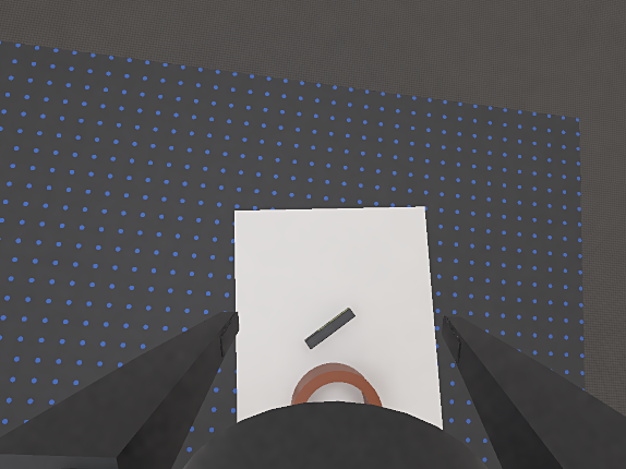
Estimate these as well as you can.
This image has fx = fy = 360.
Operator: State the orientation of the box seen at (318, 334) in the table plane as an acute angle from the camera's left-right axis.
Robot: 35°
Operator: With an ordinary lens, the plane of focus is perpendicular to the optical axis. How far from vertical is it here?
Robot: 80°
